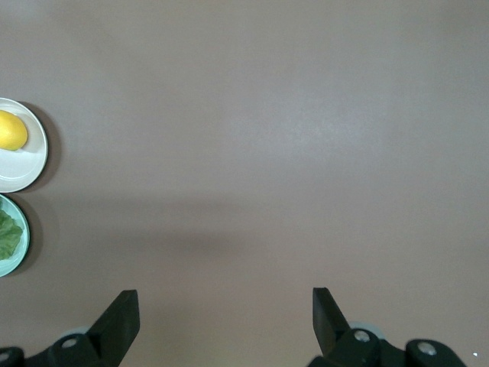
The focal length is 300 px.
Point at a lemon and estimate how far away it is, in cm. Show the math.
Position in the image: (12, 128)
Endpoints: (13, 115), (13, 150)
Span in the image = 150 - 115 = 35 px
Real span: about 7.2 cm
Depth = focal length * real span / span in the image = 300 * 7.2 / 35 = 61.7 cm
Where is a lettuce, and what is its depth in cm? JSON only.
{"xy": [11, 232], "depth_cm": 64.0}
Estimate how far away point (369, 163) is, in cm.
60.7
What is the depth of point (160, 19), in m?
0.601
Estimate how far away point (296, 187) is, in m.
0.618
